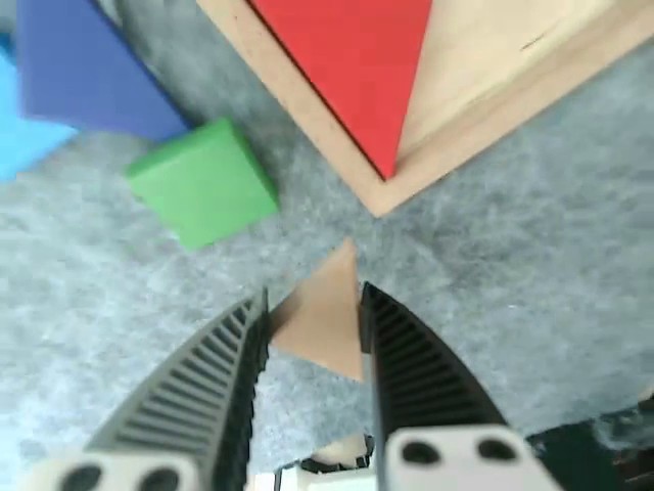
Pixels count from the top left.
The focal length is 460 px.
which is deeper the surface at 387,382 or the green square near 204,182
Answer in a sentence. The green square near 204,182 is the farther one.
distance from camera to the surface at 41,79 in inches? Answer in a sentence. I'd estimate 4.9 inches.
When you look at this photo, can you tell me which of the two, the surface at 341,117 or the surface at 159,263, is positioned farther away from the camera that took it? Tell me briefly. The surface at 159,263.
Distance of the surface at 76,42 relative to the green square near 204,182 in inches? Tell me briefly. Best guess: 1.9 inches.
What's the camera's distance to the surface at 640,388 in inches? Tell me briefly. Looks like 8.9 inches.
